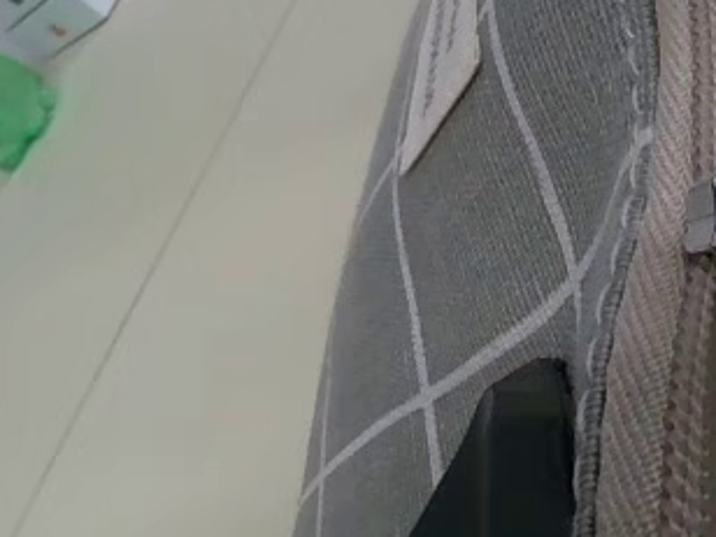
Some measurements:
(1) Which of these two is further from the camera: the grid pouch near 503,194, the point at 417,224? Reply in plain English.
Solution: That's the point at 417,224.
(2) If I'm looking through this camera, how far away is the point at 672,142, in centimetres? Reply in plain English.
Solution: Roughly 7.5 cm.
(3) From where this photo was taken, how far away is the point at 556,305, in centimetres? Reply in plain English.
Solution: The camera is 9.8 cm from the point at 556,305.
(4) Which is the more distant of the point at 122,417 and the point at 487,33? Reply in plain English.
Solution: The point at 122,417, by depth.
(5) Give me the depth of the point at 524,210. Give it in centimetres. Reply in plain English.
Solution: That's 11.1 cm.
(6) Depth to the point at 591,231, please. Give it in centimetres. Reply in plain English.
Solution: About 9.2 cm from the camera.
